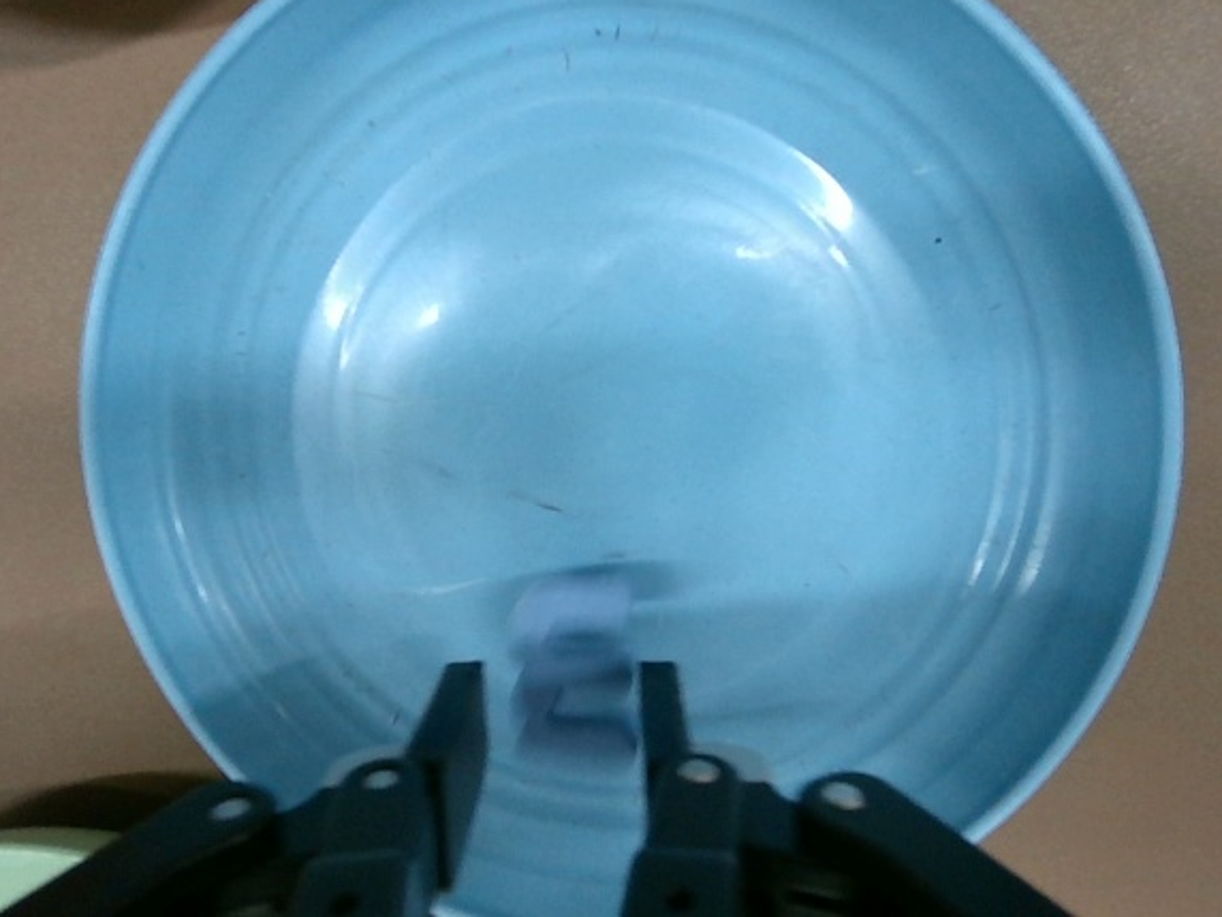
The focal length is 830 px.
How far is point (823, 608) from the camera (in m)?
0.169
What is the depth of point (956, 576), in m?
0.162
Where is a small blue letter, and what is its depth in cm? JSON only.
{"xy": [573, 661], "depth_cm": 16.8}
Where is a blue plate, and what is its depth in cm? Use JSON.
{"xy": [631, 321], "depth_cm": 16.7}
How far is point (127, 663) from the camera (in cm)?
19.7
